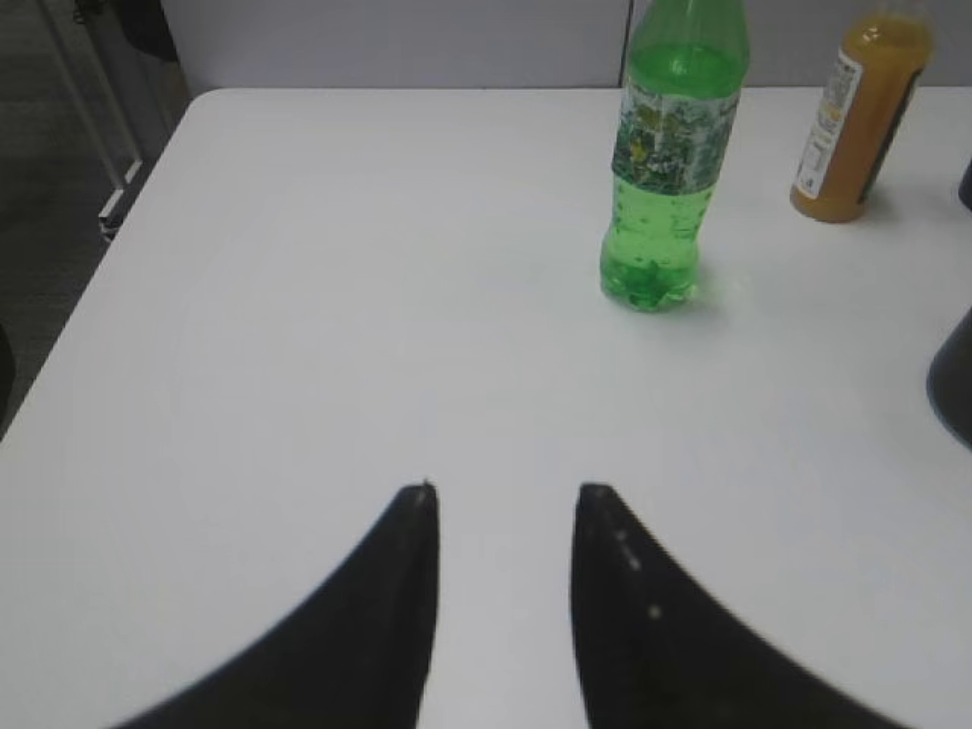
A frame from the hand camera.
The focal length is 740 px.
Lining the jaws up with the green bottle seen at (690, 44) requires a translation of 9.6 centimetres right and 8.1 centimetres up.
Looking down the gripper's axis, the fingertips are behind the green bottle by 30.3 centimetres.
